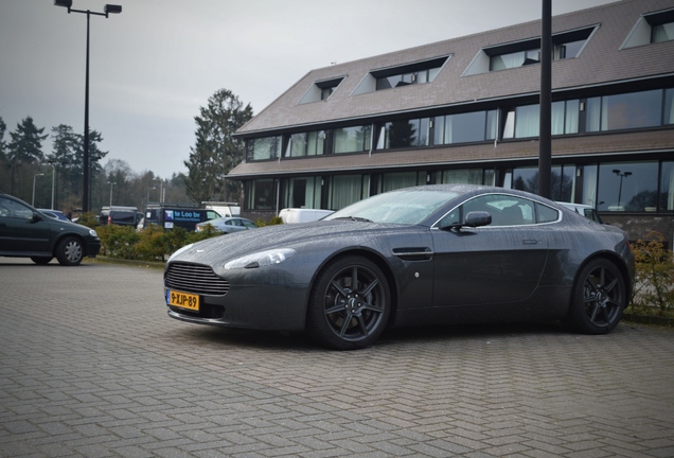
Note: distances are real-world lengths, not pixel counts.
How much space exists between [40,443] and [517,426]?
8.35 ft

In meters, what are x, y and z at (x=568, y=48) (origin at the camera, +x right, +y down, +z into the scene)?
(10.54, -8.22, 33.59)

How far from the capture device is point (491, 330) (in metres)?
8.15

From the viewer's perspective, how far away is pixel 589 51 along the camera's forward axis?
31078 mm

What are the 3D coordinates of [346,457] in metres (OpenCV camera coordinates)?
(0.04, 1.09, 3.52)

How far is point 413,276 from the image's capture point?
6809mm

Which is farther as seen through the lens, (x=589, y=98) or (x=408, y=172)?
(x=408, y=172)

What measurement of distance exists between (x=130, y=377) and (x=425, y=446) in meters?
2.37

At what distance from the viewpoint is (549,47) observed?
11.9 m

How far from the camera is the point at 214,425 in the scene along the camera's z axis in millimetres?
4016

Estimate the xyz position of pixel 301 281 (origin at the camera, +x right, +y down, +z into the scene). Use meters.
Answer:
(-0.30, 0.45, 6.29)

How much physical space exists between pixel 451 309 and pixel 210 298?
2.30 meters

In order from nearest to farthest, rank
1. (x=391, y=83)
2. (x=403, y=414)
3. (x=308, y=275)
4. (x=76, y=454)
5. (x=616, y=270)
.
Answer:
(x=76, y=454) → (x=403, y=414) → (x=308, y=275) → (x=616, y=270) → (x=391, y=83)

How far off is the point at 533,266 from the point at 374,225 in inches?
68.7

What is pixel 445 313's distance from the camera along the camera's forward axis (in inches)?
278

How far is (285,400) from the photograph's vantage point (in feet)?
15.2

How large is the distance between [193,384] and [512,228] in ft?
12.9

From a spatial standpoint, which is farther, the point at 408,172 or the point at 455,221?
the point at 408,172

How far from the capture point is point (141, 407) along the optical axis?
4.35 metres

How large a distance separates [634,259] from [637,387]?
3.34m

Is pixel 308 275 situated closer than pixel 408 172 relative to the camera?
Yes

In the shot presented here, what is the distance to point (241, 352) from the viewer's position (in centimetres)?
628

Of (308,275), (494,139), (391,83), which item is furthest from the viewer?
(391,83)
